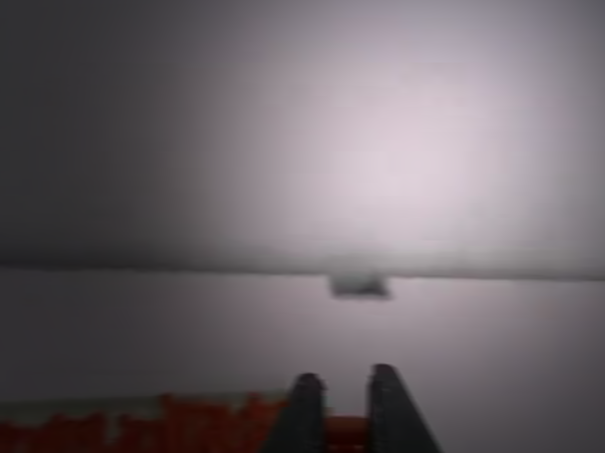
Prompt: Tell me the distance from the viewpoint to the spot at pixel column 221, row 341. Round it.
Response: ~47cm

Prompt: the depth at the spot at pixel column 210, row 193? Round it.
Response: ~49cm

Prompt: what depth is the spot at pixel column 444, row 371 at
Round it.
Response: ~51cm

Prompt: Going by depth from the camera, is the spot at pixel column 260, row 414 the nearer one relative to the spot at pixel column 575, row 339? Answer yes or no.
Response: yes

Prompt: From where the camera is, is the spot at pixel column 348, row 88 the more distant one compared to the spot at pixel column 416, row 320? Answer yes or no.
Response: no

